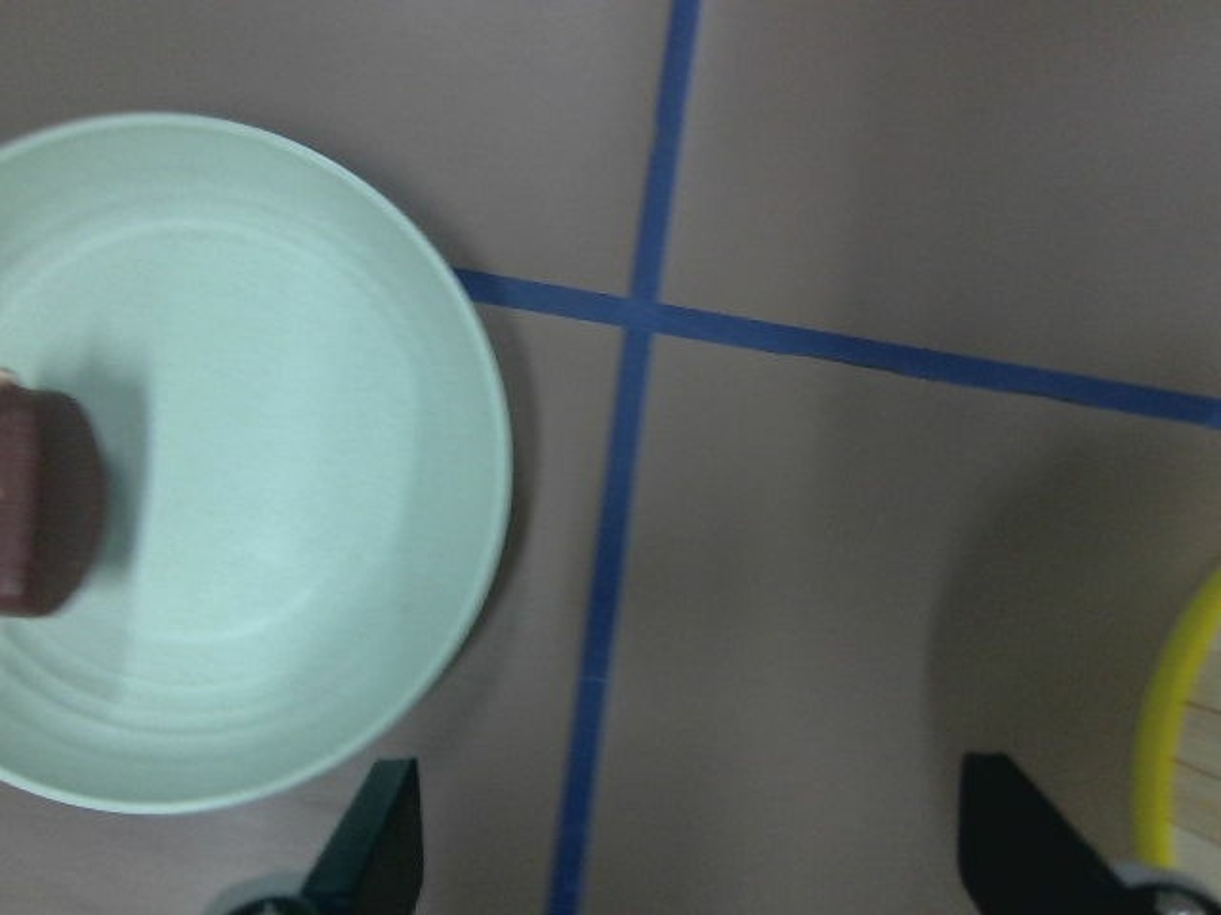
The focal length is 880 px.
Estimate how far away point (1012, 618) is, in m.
0.275
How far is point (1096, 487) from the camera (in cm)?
27.6
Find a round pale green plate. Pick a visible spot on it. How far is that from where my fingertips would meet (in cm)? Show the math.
Where the fingertips would meet: pixel (683, 777), depth: about 16.0 cm
Round pale green plate: pixel (273, 353), depth: about 27.3 cm
Forward = object depth - fingertip depth = 27.3 - 16.0 = 11.3 cm
Right of the fingertips: about -11.8 cm
Down from the fingertips: about -9.0 cm
Distance = sqrt(forward^2 + right^2 + down^2) = sqrt(11.3^2 + (-11.8)^2 + (-9.0)^2) = 18.7 cm
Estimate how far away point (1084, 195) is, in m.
0.280
